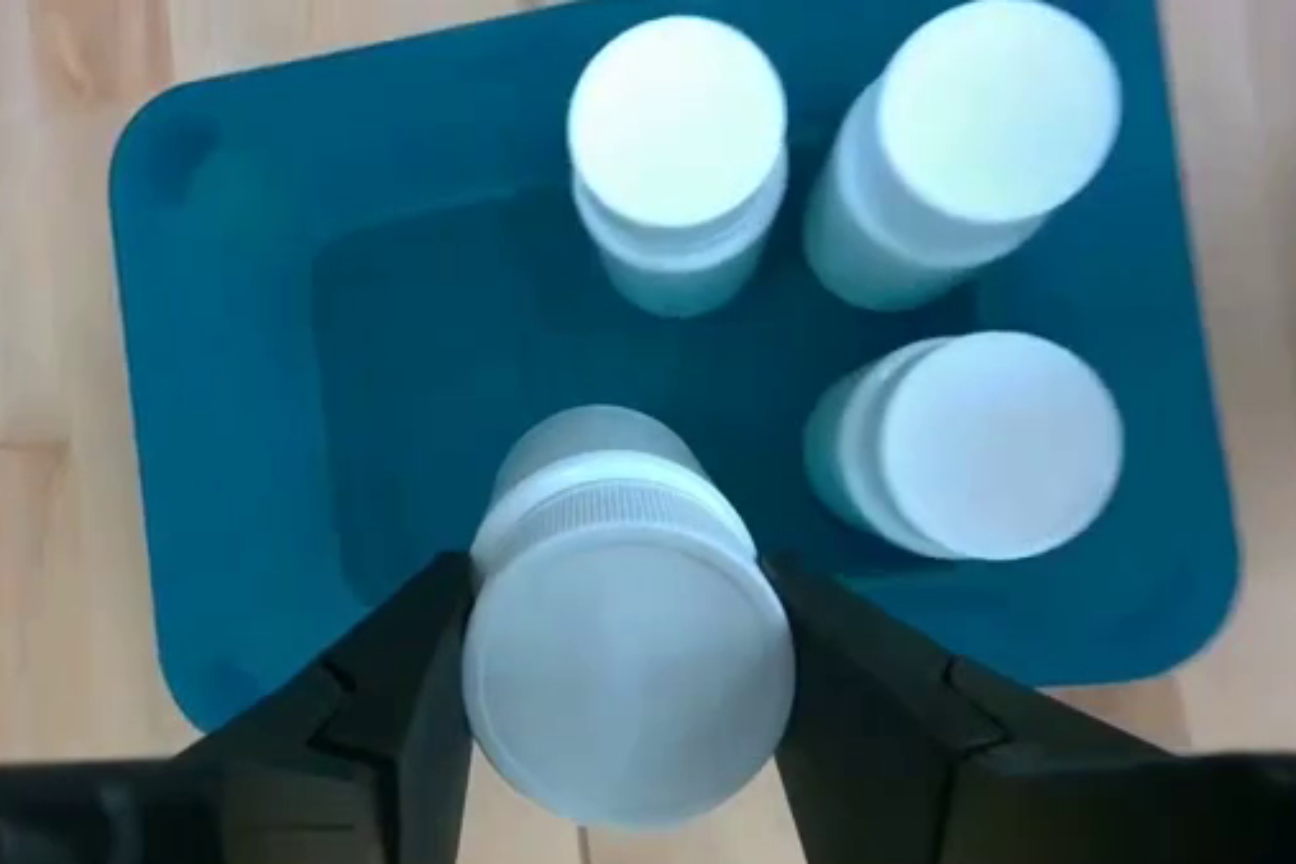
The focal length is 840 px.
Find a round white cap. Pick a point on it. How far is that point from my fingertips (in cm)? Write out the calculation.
Where the fingertips would meet: pixel (633, 598), depth: about 10.9 cm
Round white cap: pixel (678, 93), depth: about 14.7 cm
Forward = object depth - fingertip depth = 14.7 - 10.9 = 3.8 cm
Right of the fingertips: about 1.2 cm
Down from the fingertips: about -8.3 cm
Straight-line distance = sqrt(forward^2 + right^2 + down^2) = sqrt(3.8^2 + 1.2^2 + (-8.3)^2) = 9.2 cm
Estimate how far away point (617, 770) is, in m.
0.090
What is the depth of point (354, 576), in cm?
22.5
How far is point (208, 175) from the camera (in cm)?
17.7
